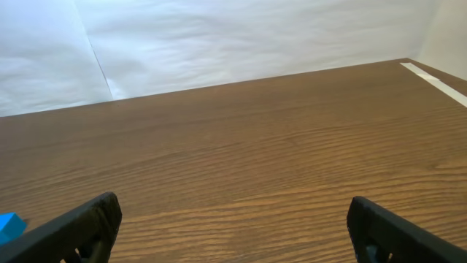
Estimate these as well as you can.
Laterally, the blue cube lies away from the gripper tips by 0.27 metres to the left.
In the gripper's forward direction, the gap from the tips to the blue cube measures 0.09 metres.
